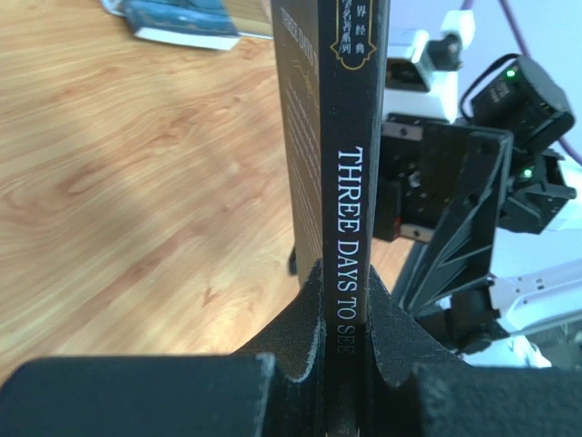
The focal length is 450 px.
### Let me know the depth of the point at (238, 186). No need to be exact.
568 millimetres.

### Let me know the depth of the point at (574, 46). No need to be exact.
660 millimetres.

### Let me know the depth of the point at (217, 127). No need to be exact.
586 millimetres.

### Let me know the depth of the point at (144, 28). No need to be exact.
534 millimetres.

### Let me know the depth of the point at (39, 248). No need to be exact.
385 millimetres.

### Let me know the depth of the point at (45, 212). No need to be exact.
400 millimetres.

### How far apart are the point at (217, 127) and the point at (144, 28) in real space, point to point? No need to be exact.
137 millimetres.

### Quick one: depth of the point at (330, 239)? No need to be exact.
85 millimetres.

